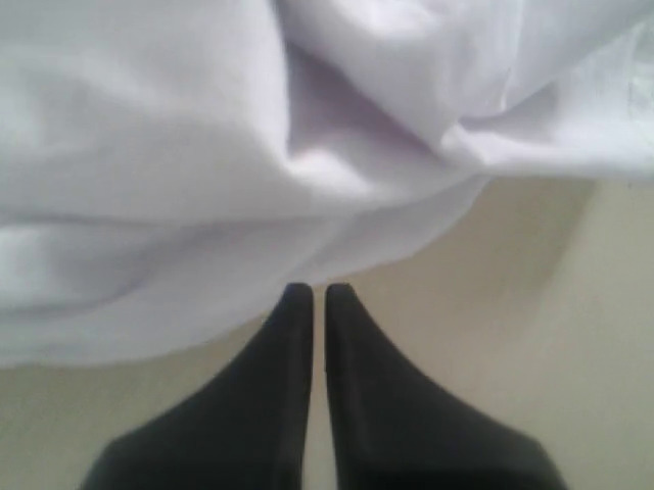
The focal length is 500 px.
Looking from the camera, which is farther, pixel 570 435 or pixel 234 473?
pixel 570 435

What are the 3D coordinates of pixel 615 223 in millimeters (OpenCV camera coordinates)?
(122, 0, 213)

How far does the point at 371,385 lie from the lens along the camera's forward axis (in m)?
0.076

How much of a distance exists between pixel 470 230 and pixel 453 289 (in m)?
0.023

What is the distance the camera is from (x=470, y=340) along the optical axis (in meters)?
0.188

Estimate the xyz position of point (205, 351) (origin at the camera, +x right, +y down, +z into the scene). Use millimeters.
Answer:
(-36, 39, 152)

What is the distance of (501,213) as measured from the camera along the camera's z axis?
19.1cm

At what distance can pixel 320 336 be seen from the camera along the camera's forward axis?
0.340 ft

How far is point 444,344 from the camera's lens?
184 millimetres

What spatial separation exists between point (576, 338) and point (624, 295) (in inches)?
1.22

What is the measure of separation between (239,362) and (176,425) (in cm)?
2.2

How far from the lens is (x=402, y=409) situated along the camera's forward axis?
69mm

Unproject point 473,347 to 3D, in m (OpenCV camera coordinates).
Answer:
(0.056, 0.047, 0.189)

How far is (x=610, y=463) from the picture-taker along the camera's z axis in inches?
8.81

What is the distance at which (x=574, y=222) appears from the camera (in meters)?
0.205

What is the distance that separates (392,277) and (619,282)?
0.364 ft

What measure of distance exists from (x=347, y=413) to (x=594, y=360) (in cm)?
18.7

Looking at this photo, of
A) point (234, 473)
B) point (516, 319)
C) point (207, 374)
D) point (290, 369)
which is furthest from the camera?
point (516, 319)

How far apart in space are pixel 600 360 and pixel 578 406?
0.071 ft

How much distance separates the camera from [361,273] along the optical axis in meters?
0.168

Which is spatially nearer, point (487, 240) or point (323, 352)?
point (323, 352)

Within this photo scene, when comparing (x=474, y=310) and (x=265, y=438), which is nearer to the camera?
(x=265, y=438)

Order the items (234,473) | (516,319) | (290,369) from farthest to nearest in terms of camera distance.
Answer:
(516,319)
(290,369)
(234,473)
